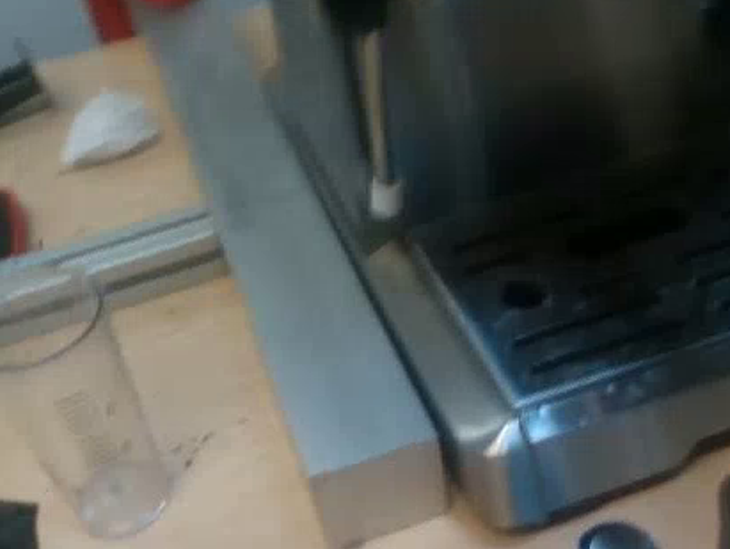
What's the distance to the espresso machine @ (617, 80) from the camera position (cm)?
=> 46.6 centimetres
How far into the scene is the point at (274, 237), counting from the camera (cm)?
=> 49.0 centimetres
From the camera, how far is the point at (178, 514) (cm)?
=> 44.7 centimetres
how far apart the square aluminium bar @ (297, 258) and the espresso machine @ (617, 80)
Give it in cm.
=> 15.7 centimetres
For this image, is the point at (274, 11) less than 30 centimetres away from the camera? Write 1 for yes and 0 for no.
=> 0
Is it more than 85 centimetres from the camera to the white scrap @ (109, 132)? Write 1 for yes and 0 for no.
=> 0
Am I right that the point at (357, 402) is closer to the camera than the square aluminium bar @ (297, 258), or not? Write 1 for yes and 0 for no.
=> 1
